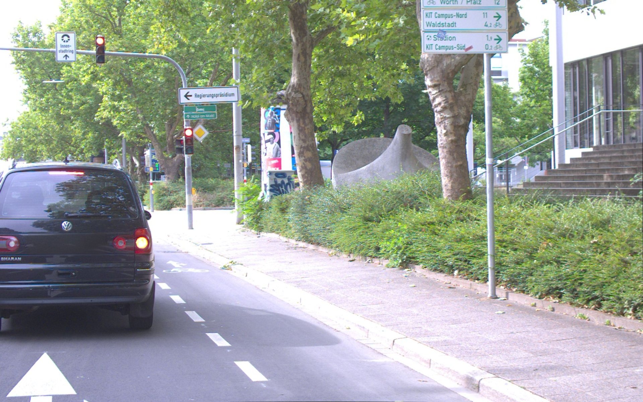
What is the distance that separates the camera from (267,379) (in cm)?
903

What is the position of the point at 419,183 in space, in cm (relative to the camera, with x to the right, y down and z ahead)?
(174, -22, 1989)

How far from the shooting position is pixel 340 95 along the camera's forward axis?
29.9 meters

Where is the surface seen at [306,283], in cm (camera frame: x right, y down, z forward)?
(-18, 121, 1613)

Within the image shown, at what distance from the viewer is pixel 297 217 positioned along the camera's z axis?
24.0 m

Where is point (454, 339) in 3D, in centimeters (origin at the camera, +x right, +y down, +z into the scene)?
(124, 130, 1053)

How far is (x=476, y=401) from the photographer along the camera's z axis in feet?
27.1

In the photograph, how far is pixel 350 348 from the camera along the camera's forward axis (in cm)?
1068

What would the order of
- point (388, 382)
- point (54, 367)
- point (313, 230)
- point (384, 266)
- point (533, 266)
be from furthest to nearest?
point (313, 230), point (384, 266), point (533, 266), point (54, 367), point (388, 382)

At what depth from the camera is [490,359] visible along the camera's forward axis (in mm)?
9423

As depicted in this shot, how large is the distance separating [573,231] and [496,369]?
4.13 m

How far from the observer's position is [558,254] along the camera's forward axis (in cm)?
1227

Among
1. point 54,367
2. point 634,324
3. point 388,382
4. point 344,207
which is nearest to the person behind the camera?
point 388,382

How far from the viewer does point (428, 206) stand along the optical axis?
19.2m

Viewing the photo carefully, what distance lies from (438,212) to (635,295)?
6356mm

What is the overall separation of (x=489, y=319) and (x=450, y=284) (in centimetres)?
336

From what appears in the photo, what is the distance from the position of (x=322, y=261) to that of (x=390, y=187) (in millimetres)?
1830

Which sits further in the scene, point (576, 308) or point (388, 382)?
point (576, 308)

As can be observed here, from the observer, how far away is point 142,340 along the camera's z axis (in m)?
11.3

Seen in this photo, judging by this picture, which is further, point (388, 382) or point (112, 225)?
point (112, 225)

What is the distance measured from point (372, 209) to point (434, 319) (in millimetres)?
7538

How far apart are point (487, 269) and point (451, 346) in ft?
13.8

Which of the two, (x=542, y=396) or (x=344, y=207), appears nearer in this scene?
(x=542, y=396)
